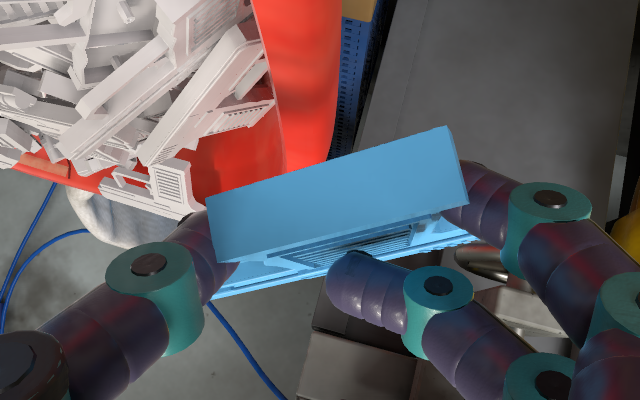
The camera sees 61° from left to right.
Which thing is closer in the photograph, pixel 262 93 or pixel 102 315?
pixel 102 315

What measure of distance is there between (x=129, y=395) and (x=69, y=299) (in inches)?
11.48

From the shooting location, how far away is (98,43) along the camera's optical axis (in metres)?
0.287

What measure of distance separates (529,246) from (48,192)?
154.7 cm

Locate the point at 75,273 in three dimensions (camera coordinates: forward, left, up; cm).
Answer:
(140.3, 63.7, -19.1)

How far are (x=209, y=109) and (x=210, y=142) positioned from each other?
30.4 cm

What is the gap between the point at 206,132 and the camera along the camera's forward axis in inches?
16.98

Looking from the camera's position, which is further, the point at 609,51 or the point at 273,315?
the point at 273,315

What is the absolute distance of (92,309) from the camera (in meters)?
0.087

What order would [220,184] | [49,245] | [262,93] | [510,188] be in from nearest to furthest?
[510,188]
[262,93]
[220,184]
[49,245]

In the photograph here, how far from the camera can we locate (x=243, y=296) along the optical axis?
1.387 meters

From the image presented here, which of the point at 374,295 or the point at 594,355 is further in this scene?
the point at 374,295

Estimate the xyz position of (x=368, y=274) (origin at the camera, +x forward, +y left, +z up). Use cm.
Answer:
(11.1, -1.0, -1.5)

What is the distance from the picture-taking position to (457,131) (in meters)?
0.723

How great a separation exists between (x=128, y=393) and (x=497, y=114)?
3.635 feet

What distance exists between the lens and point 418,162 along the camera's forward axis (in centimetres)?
9.3

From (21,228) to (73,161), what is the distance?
89.8 centimetres

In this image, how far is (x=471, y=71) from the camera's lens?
0.743 m

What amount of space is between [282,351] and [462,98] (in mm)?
858

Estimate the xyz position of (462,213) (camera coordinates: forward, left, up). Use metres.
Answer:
(0.104, -0.028, -0.003)

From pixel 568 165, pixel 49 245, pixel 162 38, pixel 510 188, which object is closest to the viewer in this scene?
pixel 510 188

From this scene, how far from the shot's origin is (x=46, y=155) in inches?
28.80

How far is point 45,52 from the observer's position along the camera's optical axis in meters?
0.330
